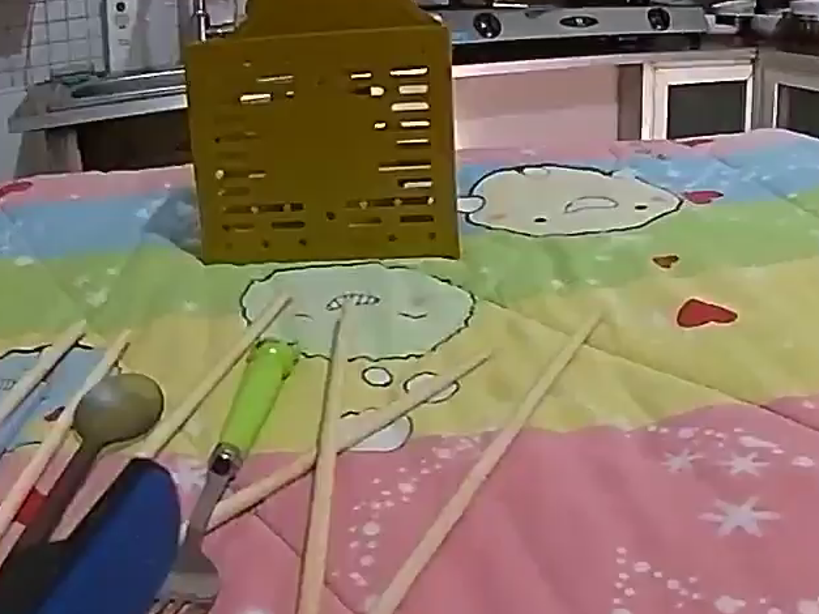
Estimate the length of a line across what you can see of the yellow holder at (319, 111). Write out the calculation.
Actual span ≈ 14.9 cm
Edge pixels: (188, 123), (451, 111)
Span in the image = √((451 − 188)² + (123 − 111)²) = 263 px
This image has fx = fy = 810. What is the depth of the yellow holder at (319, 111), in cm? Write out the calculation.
Depth = focal length × actual span / span in the image = 810 × 14.9 / 263 = 45.9 cm
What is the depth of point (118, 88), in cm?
139.3
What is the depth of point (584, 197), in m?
0.53
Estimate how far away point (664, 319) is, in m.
0.35
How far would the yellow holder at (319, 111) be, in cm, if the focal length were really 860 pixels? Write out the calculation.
Depth = focal length × actual span / span in the image = 860 × 14.9 / 263 = 48.7 cm
